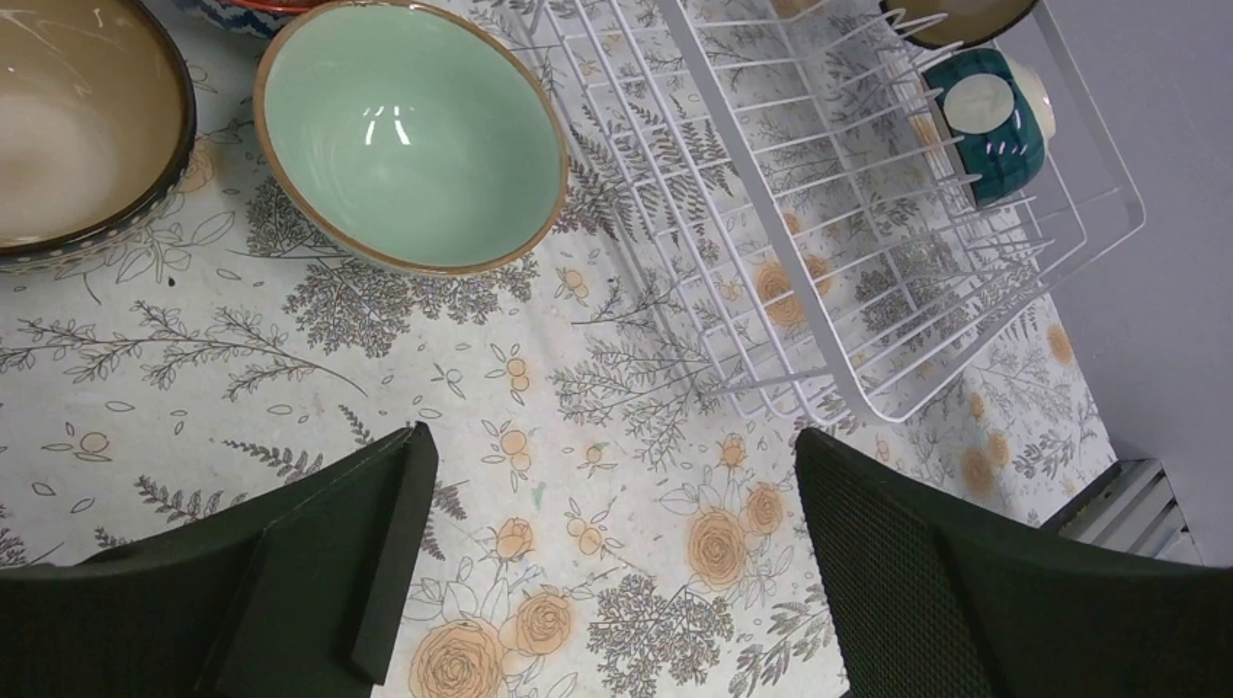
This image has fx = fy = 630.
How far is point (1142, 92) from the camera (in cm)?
57.5
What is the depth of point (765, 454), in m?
0.373
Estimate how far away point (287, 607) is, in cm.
8.3
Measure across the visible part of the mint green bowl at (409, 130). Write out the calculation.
Actual span ≈ 11.9 cm
Edge pixels: (259, 138), (561, 138)
Apparent span = 561 - 259 = 302 px
